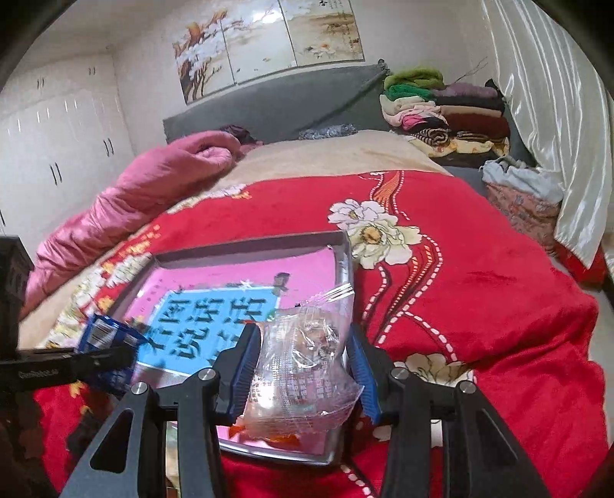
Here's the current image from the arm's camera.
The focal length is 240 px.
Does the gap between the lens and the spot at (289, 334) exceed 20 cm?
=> No
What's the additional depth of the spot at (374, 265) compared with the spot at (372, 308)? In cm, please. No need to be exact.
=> 6
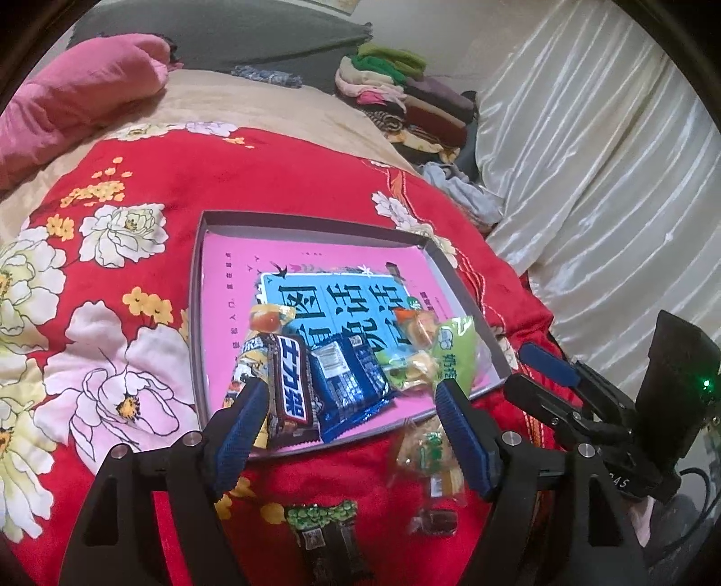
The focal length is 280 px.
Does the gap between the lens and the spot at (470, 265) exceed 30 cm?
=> Yes
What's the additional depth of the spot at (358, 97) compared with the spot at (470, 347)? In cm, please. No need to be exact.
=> 106
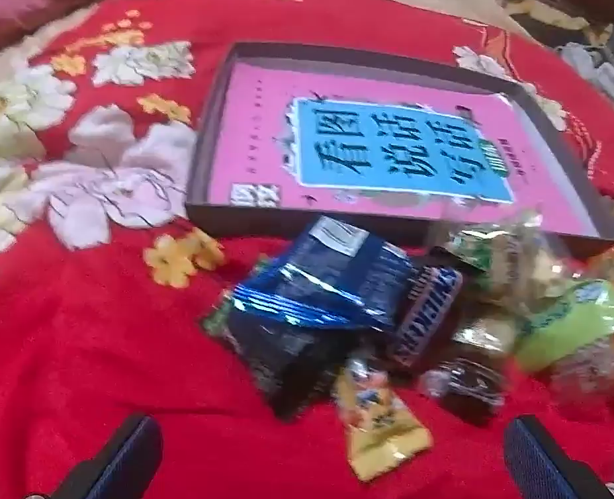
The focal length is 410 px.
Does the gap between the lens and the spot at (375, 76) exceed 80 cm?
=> No
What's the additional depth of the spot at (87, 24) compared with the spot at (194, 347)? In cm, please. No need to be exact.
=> 26
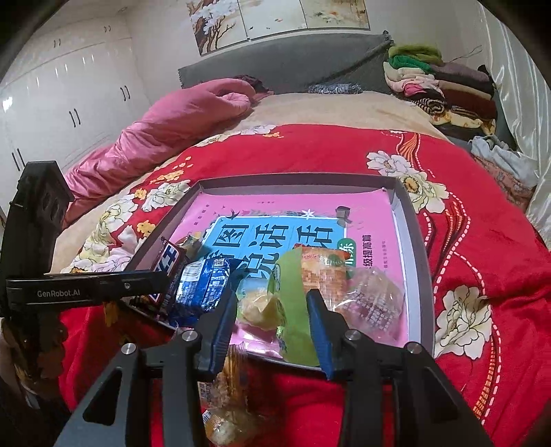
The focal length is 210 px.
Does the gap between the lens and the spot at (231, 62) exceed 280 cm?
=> No
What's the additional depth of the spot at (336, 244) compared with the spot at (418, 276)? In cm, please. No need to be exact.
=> 6
